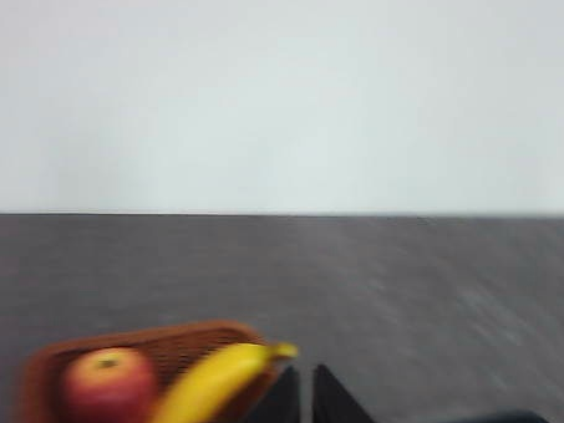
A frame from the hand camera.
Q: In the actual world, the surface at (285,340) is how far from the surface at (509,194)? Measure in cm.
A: 52.0 centimeters
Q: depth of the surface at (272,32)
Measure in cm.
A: 69.4 centimeters
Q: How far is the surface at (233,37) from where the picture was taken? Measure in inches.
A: 26.9 inches
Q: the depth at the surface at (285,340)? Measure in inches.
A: 24.3 inches
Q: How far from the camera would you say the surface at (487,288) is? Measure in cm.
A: 77.9 centimeters
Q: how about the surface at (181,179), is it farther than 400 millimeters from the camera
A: yes
